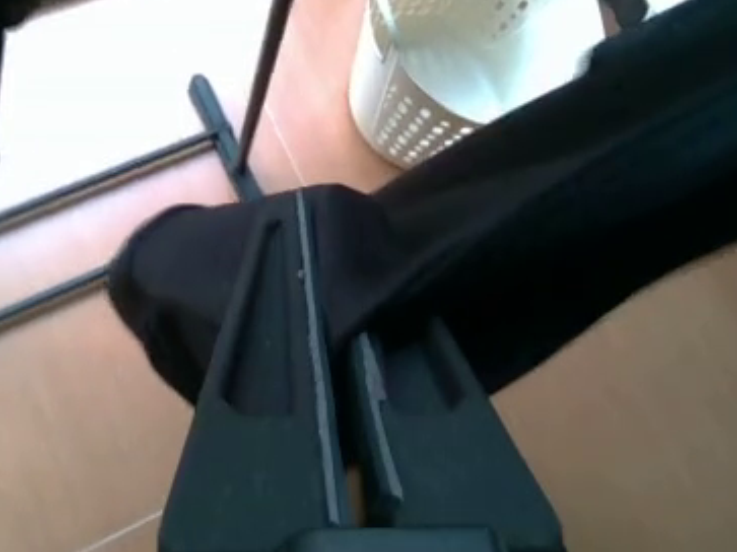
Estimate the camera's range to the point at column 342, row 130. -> 1.31 m.
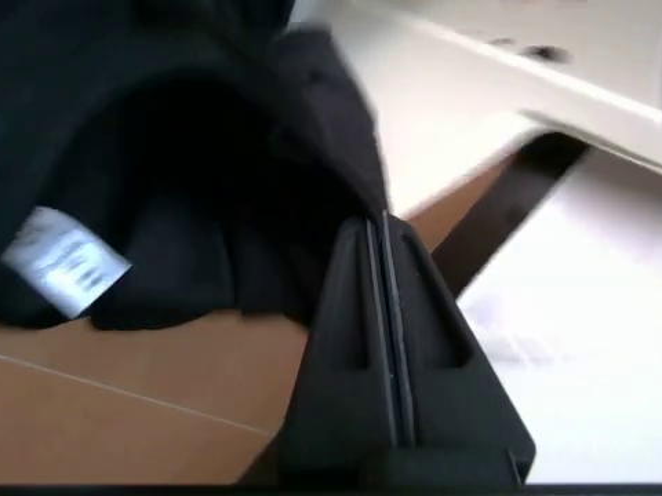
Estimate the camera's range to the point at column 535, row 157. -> 0.64 m.
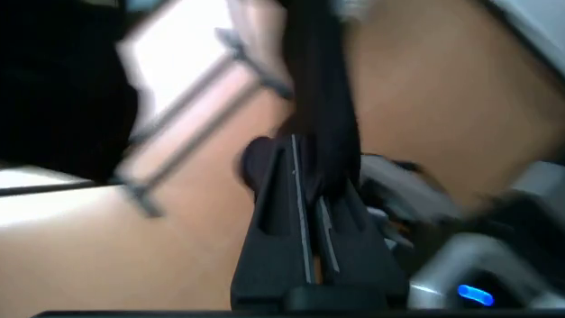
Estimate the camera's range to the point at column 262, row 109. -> 1.28 m.
